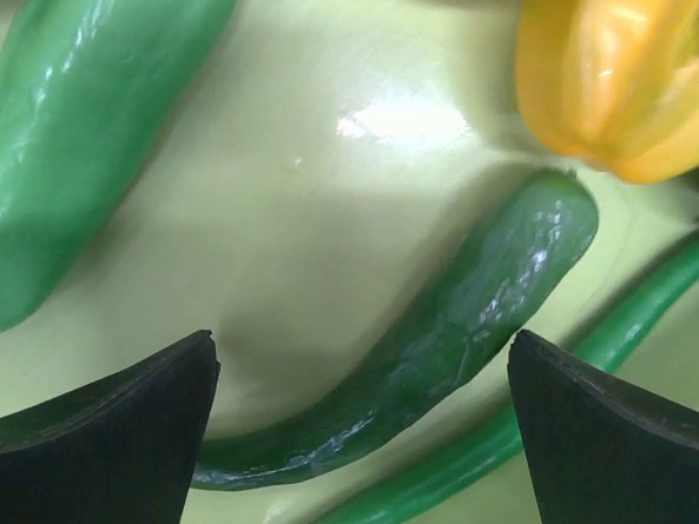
Query: How far back from the lens is pixel (52, 108)? In m, please. Leave out the unit.
Result: 0.117
Query: How far is pixel (541, 491) from pixel (205, 405)? In m, please. Leave out the unit.
Result: 0.088
Query: Camera-to-pixel (541, 491) range? In m, please. Leave out the unit.
Result: 0.118
Query: Depth of pixel (217, 21) from the viewer? In m, please. Leave out the unit.
Result: 0.122
Query: Where along the depth axis is pixel (205, 405), counting from the camera? In m, please. Leave out the unit.
Result: 0.138
Query: Find which of pixel (239, 141) and pixel (547, 466) lies farther from the camera.
Result: pixel (239, 141)
Query: Depth of pixel (238, 187) from the viewer? In m, please. Leave out the unit.
Result: 0.152
